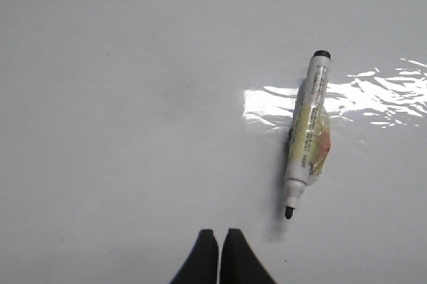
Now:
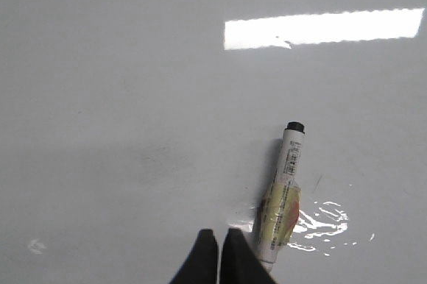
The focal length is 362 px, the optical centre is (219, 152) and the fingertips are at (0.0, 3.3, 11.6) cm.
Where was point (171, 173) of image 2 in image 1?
[194, 108]
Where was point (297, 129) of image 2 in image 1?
[323, 55]
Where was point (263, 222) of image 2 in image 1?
[292, 143]
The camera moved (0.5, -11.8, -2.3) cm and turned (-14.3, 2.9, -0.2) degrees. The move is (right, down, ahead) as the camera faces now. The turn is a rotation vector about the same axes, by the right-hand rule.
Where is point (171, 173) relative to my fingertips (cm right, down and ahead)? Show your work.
Same point in image 1: (194, 108)
Lens distortion: small
With the camera's turn undone = (194, 108) rotated by (14.3, -2.9, 0.2) degrees = (174, 11)
Disparity in y = 11 - 173 = -162 px
Pixels from centre = 11 - 152 = -141 px
Depth = (focal length * move down - pixels from centre * move ahead) / disparity = (362 * (-11.8) - (-141) * (-2.3)) / (-162) = (-4271.6 - 324.3) / (-162) = -4595.9 / (-162) = 28.4 cm
Right of the camera = (x - centre x) * depth / focal length = (171 - 219) * 28.4 / 362 = -3.8 cm
Down from the camera = (y - centre y) * depth / focal length = (173 - 152) * 28.4 / 362 = 1.6 cm
Offset = (right, down, depth) - fingertips = (-3.8, 1.6, 28.4) - (0.0, 3.3, 11.6) = (-3.8, -1.7, 16.8) cm
Between the fingers? no
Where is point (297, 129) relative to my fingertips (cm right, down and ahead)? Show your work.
Same point in image 1: (323, 55)
Lens distortion: small
With the camera's turn undone = (323, 55) rotated by (14.3, -2.9, 0.2) degrees = (314, -49)
Disparity in y = -49 - 129 = -178 px
Pixels from centre = -49 - 152 = -201 px
Depth = (focal length * move down - pixels from centre * move ahead) / disparity = (362 * (-11.8) - (-201) * (-2.3)) / (-178) = (-4271.6 - 462.3) / (-178) = -4733.9 / (-178) = 26.6 cm
Right of the camera = (x - centre x) * depth / focal length = (297 - 219) * 26.6 / 362 = 5.7 cm
Down from the camera = (y - centre y) * depth / focal length = (129 - 152) * 26.6 / 362 = -1.7 cm
Offset = (right, down, depth) - fingertips = (5.7, -1.7, 26.6) - (0.0, 3.3, 11.6) = (5.7, -5.0, 15.0) cm
Between the fingers? no
